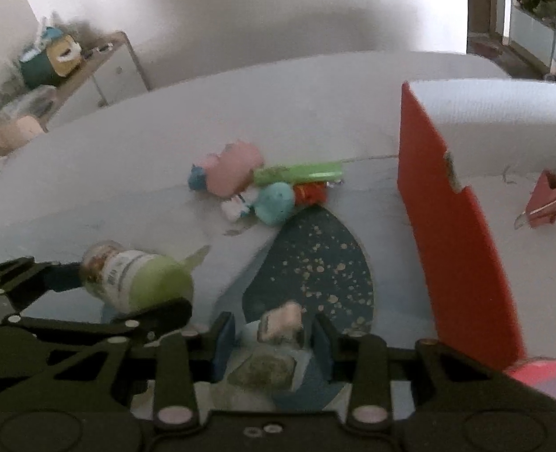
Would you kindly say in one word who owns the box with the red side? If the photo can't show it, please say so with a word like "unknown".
Unknown

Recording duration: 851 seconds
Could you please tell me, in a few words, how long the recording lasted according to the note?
851 seconds

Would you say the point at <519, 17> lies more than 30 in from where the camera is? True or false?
True

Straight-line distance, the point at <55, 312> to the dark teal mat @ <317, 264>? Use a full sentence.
Going straight from the point at <55, 312> to the dark teal mat @ <317, 264> covers 10.4 in.

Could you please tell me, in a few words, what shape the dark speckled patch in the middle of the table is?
Roughly oval

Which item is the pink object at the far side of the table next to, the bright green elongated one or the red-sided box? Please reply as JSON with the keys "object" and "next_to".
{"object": "pink object", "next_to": "bright green elongated object"}

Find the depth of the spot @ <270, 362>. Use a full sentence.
Along the camera's viewing axis, the spot @ <270, 362> is 4.8 in out.

